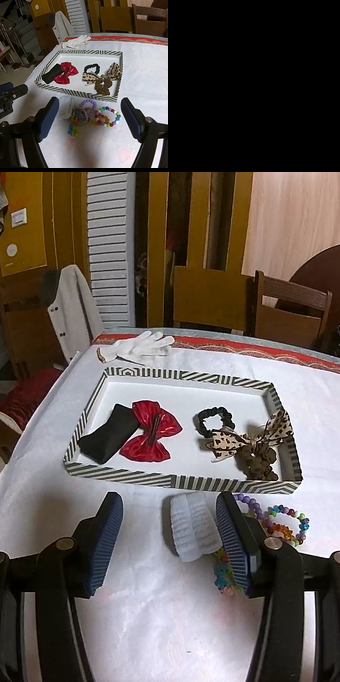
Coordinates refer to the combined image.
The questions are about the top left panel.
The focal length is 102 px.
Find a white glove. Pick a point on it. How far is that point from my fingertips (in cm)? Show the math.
Where the fingertips would meet: at (89, 99), depth ≈ 12.9 cm
White glove: at (77, 41), depth ≈ 63.2 cm
Ahead = object depth - fingertip depth = 63.2 - 12.9 = 50.3 cm
Right of the fingertips ≈ -7.7 cm
Down from the fingertips ≈ -23.2 cm
Total distance = √(ahead² + right² + down²) = √(50.3² + (-7.7)² + (-23.2)²) = 55.9 cm
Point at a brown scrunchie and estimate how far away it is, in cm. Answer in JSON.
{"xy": [104, 87], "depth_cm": 32.8}
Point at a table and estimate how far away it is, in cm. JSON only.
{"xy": [152, 78], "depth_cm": 33.9}
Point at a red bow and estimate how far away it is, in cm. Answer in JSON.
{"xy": [66, 75], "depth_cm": 40.6}
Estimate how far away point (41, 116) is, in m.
0.080
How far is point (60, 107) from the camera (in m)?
0.276
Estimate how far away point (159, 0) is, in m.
0.710
